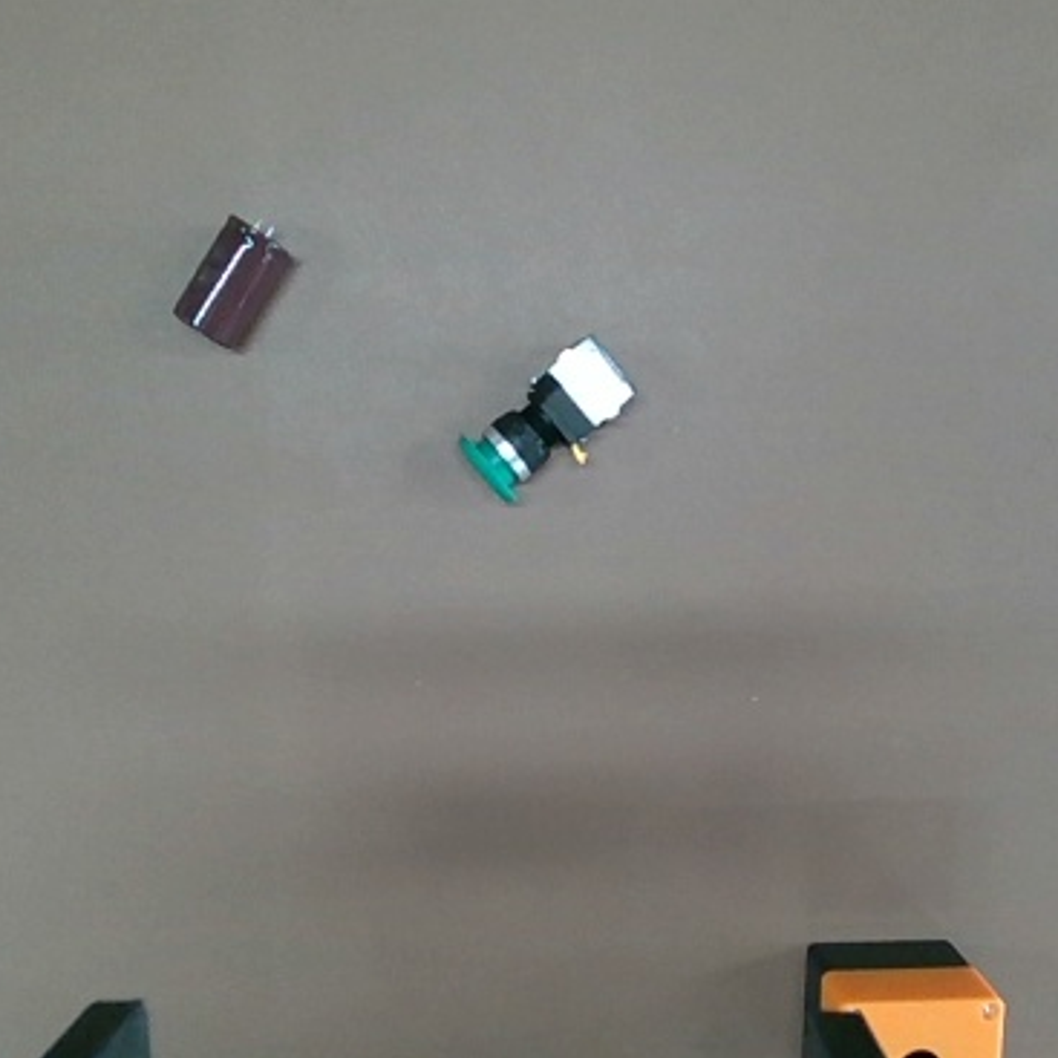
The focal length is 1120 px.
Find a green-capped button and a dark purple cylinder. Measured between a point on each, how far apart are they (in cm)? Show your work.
Green-capped button: at (549, 425), depth ≈ 50.3 cm
Dark purple cylinder: at (234, 283), depth ≈ 48.7 cm
Offset across the image ≈ 15.0 cm
Depth offset = 50.3 − 48.7 = 1.6 cm
Total distance = √(offset across the image² + depth offset²) = √(15.0² + 1.6²) = 15.1 cm
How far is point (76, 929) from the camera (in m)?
0.558
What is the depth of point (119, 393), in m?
0.515
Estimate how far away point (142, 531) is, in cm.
52.6
